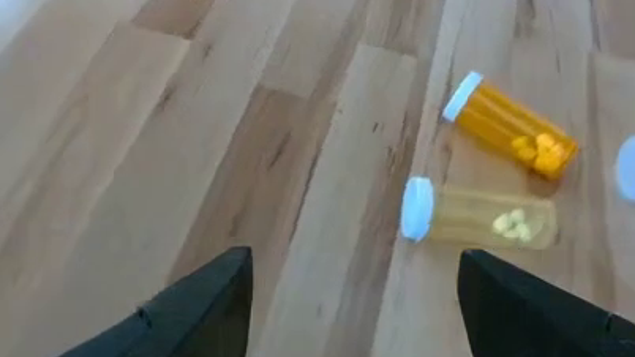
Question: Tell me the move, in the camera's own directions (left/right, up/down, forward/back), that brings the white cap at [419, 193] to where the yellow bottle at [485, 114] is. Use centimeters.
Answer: right by 3.9 centimetres, up by 3.8 centimetres, forward by 3.5 centimetres

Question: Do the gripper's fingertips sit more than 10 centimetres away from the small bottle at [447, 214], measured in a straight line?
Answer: yes

